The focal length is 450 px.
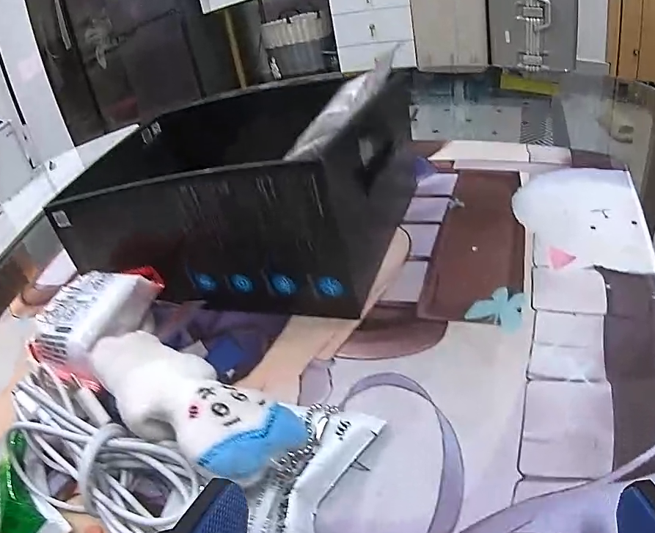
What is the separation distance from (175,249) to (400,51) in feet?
6.079

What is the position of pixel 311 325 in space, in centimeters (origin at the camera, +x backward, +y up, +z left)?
(-19.4, -2.5, 0.7)

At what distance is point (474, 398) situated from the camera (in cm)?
14.4

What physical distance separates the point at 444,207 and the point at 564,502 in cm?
17.4

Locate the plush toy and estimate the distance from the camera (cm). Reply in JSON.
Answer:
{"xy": [192, 401], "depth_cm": 13.1}

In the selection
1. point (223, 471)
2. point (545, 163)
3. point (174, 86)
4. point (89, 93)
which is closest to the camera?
point (223, 471)

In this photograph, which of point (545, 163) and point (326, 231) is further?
point (545, 163)

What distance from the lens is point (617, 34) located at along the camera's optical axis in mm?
1674

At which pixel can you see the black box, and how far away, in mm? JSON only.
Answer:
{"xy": [235, 210], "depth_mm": 173}

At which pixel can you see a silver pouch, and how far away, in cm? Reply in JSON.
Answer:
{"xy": [293, 526], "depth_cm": 10.9}

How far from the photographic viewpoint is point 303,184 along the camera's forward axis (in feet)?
0.508

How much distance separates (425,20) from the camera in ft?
5.378

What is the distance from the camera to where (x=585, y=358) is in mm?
145

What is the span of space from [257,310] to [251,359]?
2.8 centimetres

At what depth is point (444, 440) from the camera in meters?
0.135

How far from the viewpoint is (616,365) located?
0.138 meters

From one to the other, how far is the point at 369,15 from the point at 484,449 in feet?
6.411

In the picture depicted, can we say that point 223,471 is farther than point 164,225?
No

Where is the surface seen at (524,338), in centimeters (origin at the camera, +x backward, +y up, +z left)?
(-15.9, -2.7, -7.5)

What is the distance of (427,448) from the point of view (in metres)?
0.134
